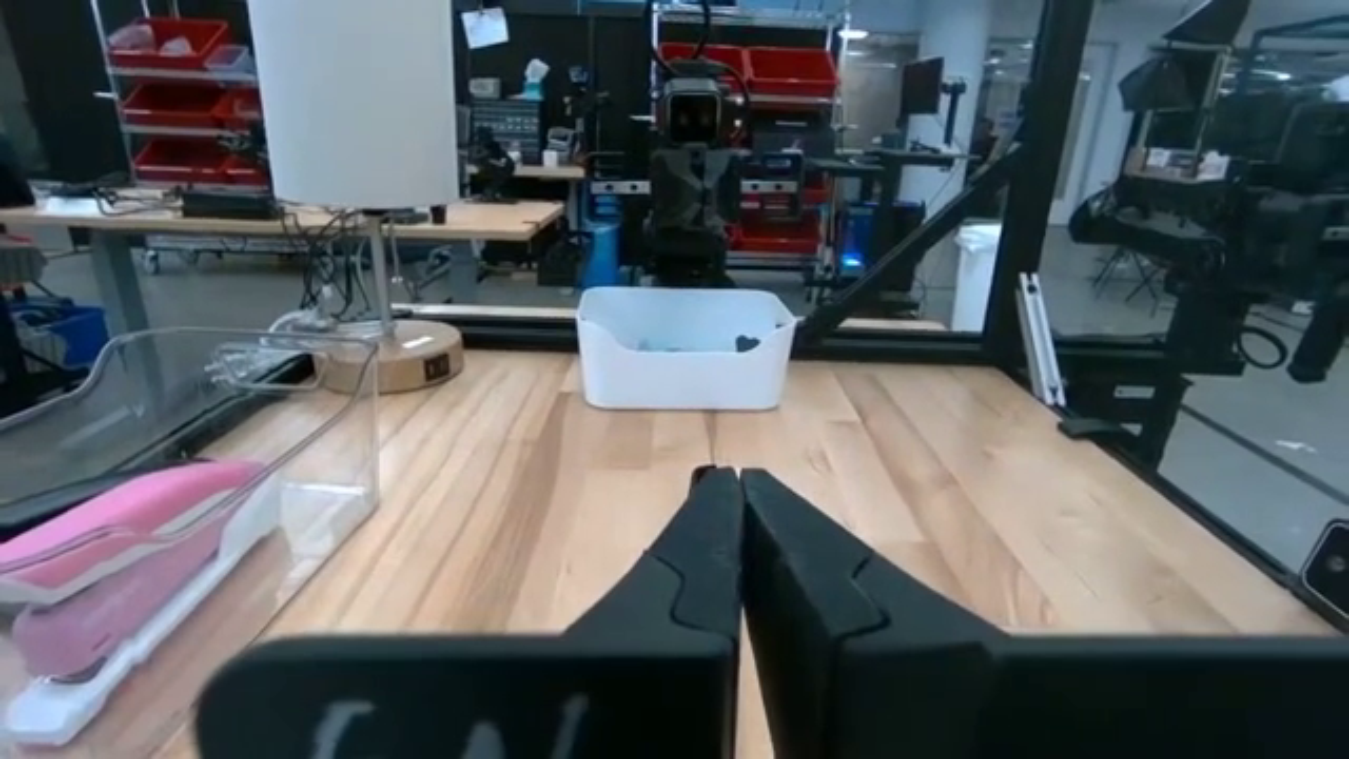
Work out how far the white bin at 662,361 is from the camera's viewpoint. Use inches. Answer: It's about 23.5 in away.
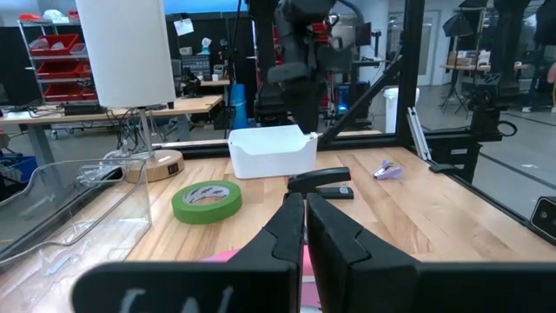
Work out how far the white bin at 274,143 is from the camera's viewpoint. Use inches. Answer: It's about 27.7 in away.
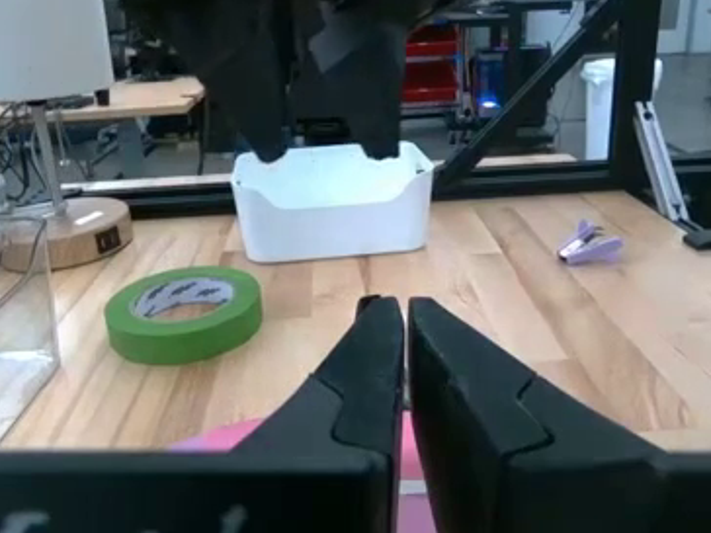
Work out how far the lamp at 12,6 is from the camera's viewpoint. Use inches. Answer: It's about 21.5 in away.
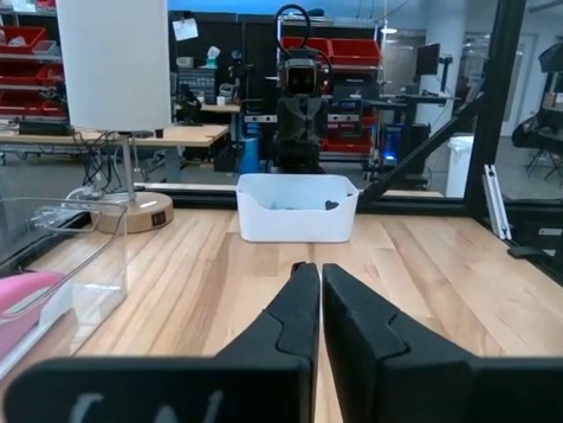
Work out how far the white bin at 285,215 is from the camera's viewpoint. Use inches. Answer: It's about 23.6 in away.
